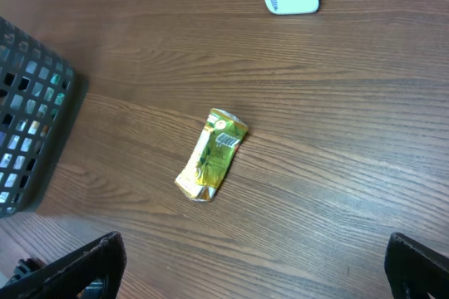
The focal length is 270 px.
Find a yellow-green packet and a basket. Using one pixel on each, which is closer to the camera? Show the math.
Yellow-green packet: pixel (199, 178), depth: about 38.6 cm
Basket: pixel (38, 87), depth: about 53.3 cm
Comparison: 38.6 < 53.3
Closer to the camera: yellow-green packet
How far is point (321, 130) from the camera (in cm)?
38.5
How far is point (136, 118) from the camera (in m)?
0.538
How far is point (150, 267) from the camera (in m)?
0.437
